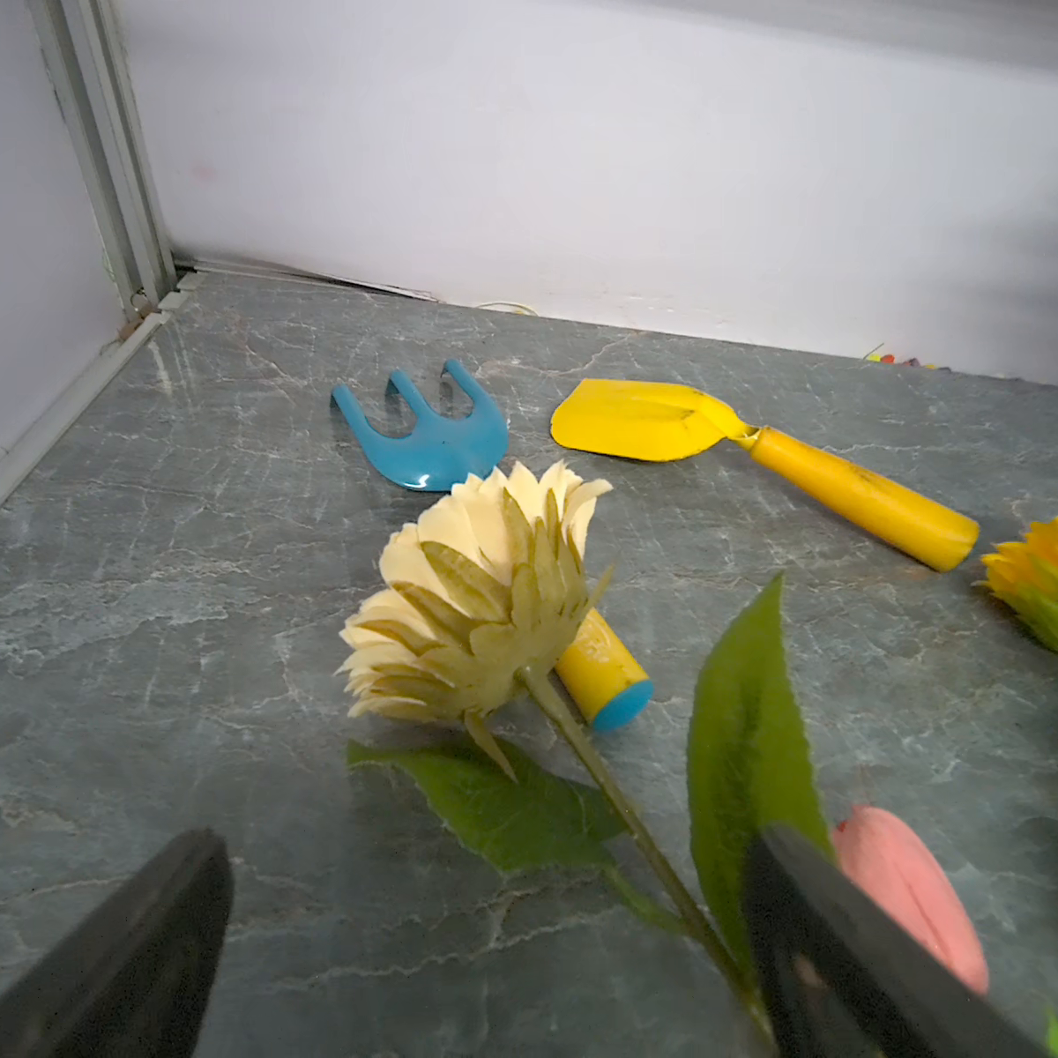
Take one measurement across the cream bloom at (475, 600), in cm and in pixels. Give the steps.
Real size: about 7.5 cm
Edges: (415, 720), (538, 478)
Size in pixels = sqrt((538 - 415)^2 + (720 - 478)^2) = 271 px
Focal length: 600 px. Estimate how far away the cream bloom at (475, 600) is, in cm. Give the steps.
Distance = focal length * real size / size in pixels = 600 * 7.5 / 271 = 16.6 cm
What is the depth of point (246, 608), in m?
0.231
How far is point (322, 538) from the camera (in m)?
0.258
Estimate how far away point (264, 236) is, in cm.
43.4
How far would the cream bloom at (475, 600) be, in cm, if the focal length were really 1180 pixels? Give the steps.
Distance = focal length * real size / size in pixels = 1180 * 7.5 / 271 = 32.7 cm
